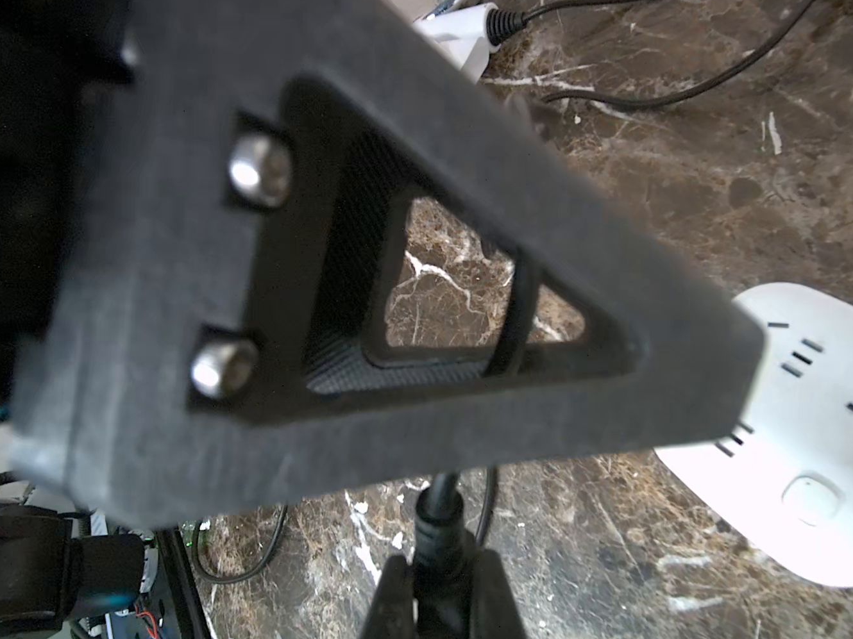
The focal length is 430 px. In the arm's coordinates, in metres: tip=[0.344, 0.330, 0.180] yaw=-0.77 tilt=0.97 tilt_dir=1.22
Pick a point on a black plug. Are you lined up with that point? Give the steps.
Black plug: pixel (438, 527)
Going straight down, the gripper lands at: (604, 548)
Offset right in the image: about 0.007 m (measured parallel to the ground, though from here the point appears left of the landing spot)
Offset up in the image: about 0.010 m
Image right, in the arm's axes = (cos(yaw), sin(yaw)) = (cos(-0.77), sin(-0.77)) = (0.718, -0.696)
Image up, in the arm's axes = (-sin(yaw), cos(yaw)) = (0.696, 0.718)
Move = offset right * image right + offset up * image up = 0.007 * (0.718, -0.696) + 0.010 * (0.696, 0.718) = (0.012, 0.002) m
New position = tip + move = (0.344, 0.330) + (0.012, 0.002) = (0.356, 0.332) m
Distance to move = sqrt(0.012^2 + 0.002^2) = 0.012 m
Lined up (within 0.02 m)? 0.012 < 0.02, so yes
